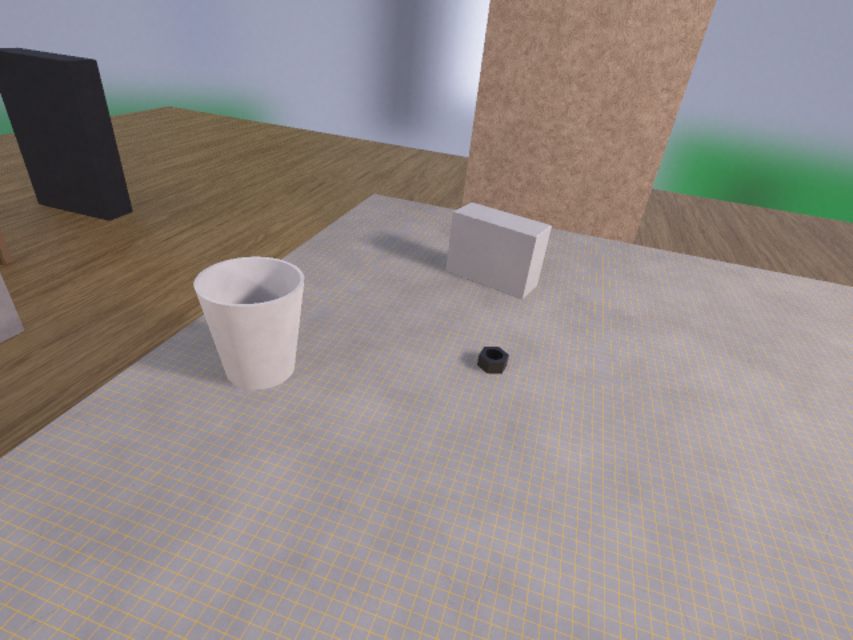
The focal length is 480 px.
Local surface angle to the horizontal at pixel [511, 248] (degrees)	90 degrees
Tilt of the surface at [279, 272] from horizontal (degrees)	82 degrees
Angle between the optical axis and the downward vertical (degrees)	58 degrees
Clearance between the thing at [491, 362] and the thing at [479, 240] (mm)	131 mm
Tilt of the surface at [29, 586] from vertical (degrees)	90 degrees
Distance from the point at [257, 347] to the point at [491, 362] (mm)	207 mm
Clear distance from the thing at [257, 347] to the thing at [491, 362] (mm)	168 mm
